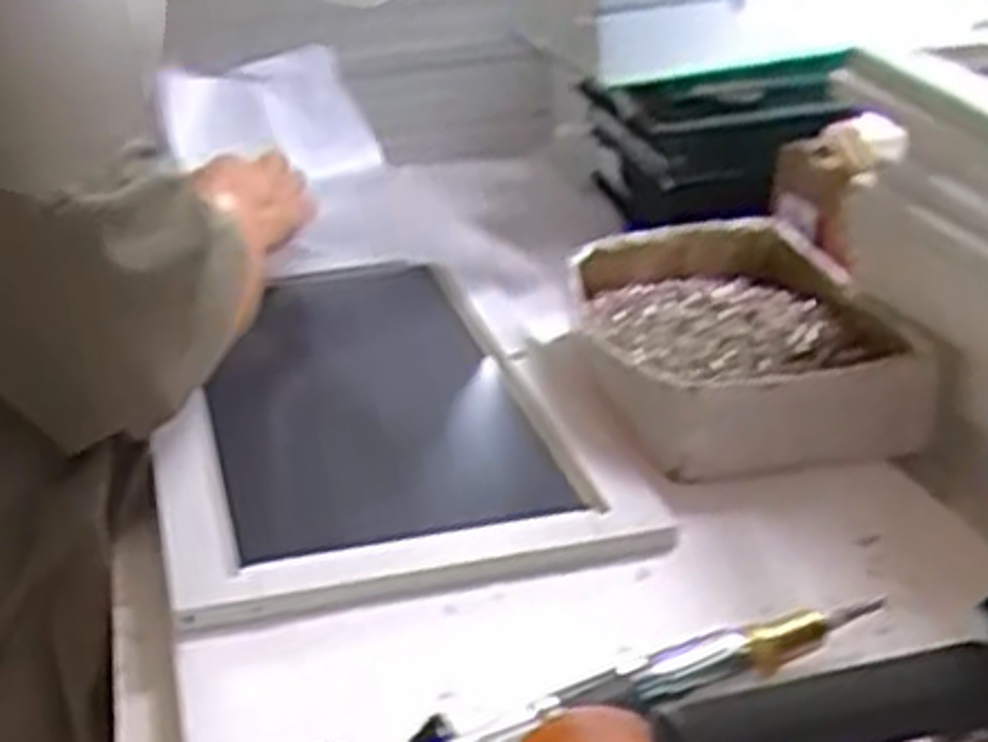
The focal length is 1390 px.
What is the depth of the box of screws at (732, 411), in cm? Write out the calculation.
Endpoints: (584, 354), (937, 356)
Real size ~ 21.2 cm
Size in the image = sqrt((937 - 584)**2 + (356 - 354)**2) = 353 px
Depth = focal length * real size / size in the image = 1390 * 21.2 / 353 = 83.5 cm
